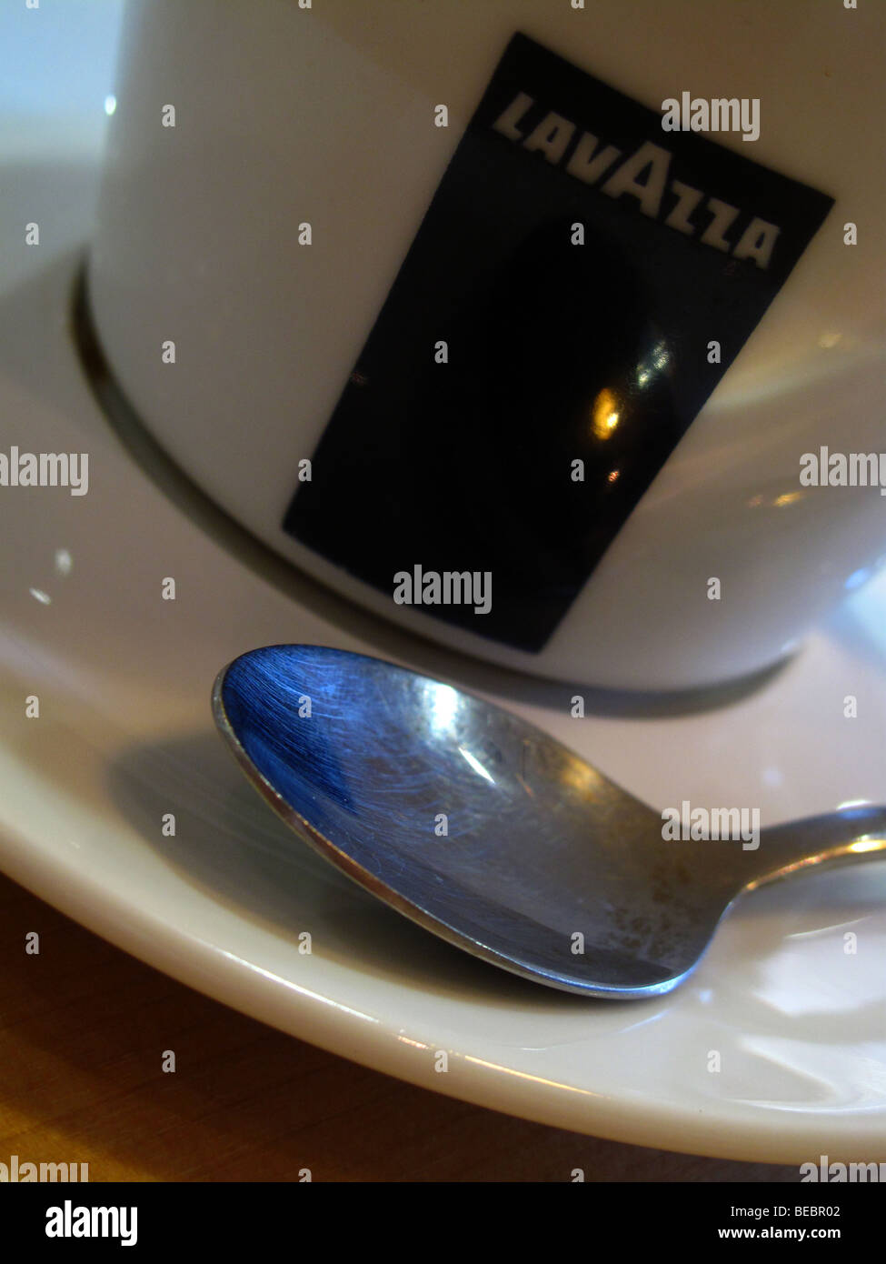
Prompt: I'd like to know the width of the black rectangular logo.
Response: 29 mm

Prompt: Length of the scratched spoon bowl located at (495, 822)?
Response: 52 mm

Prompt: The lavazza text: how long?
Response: 22 mm

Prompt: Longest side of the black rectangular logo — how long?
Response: 41 mm

